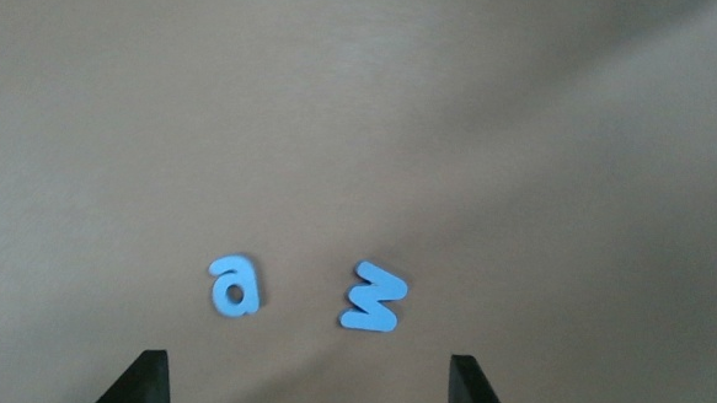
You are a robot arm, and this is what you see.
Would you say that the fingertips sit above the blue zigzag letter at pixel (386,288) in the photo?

No.

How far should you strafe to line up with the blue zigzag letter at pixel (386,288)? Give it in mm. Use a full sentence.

With respect to the gripper tips, the lateral displacement of the blue zigzag letter at pixel (386,288) is 37 millimeters to the right.

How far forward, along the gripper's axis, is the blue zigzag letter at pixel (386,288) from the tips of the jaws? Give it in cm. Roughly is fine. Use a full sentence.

The axial distance from the jaws to the blue zigzag letter at pixel (386,288) is 11 centimeters.

